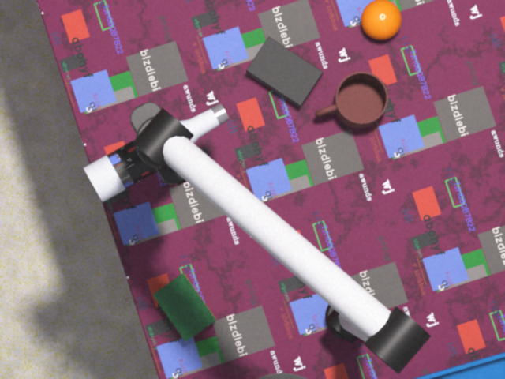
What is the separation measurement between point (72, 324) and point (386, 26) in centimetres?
107.8

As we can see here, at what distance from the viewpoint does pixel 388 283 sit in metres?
2.96

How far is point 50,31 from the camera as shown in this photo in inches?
117.49

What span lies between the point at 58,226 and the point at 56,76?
30.8 centimetres

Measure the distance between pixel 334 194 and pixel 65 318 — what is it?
89.4 cm

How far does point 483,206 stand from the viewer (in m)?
2.97

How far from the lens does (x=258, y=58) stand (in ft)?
9.66

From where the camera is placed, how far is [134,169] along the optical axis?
2710 millimetres

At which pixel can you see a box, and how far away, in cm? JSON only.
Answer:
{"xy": [284, 72], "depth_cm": 294.4}

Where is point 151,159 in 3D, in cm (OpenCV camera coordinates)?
(-13.6, -4.1, 242.6)

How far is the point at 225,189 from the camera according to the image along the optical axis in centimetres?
237.4

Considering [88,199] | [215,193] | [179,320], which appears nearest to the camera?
[215,193]

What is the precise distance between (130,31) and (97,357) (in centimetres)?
90.3

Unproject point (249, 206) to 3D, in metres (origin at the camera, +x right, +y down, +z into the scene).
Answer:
(-0.004, 0.022, 2.357)

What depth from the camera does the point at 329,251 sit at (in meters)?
2.96

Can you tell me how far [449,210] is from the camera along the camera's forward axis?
2.97 m

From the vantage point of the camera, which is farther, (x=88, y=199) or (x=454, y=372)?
(x=88, y=199)
